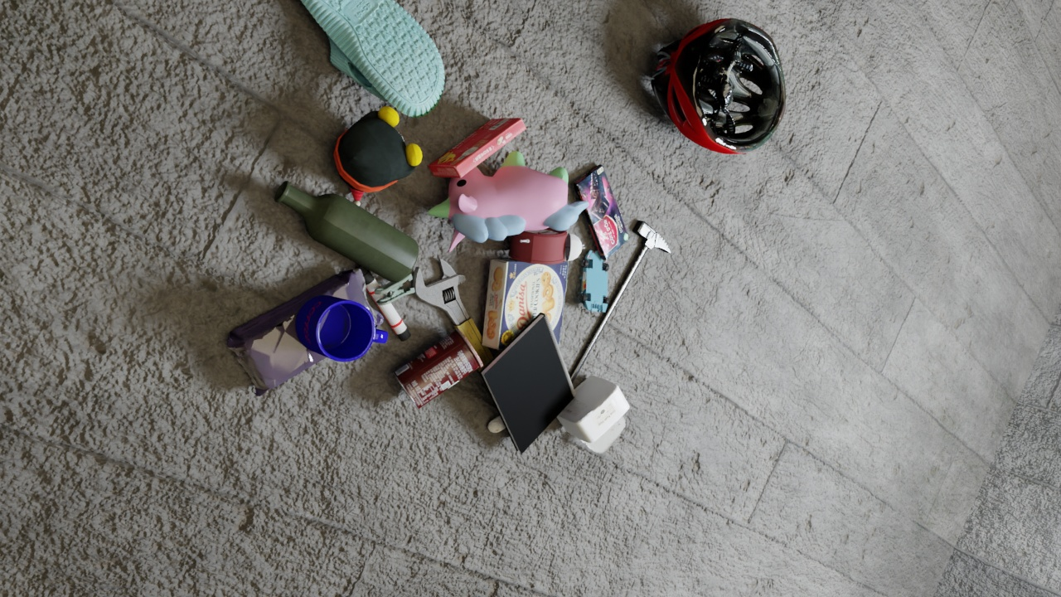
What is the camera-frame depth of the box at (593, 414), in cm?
136.0
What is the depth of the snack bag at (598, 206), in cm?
132.2
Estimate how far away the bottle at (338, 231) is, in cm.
105.1
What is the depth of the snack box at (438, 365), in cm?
116.4
